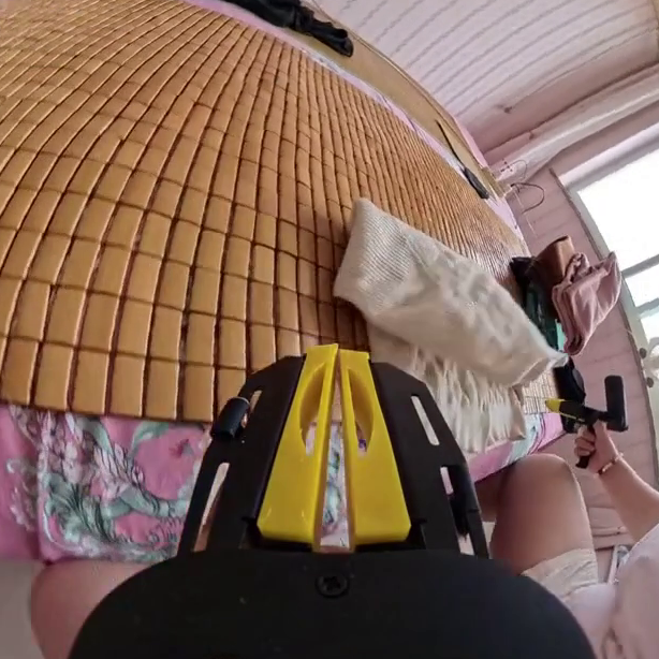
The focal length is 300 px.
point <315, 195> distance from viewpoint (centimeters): 39.8
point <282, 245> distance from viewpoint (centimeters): 32.1
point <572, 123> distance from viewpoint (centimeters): 152.3
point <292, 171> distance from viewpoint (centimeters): 38.7
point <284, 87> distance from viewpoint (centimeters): 47.5
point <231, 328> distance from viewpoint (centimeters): 25.3
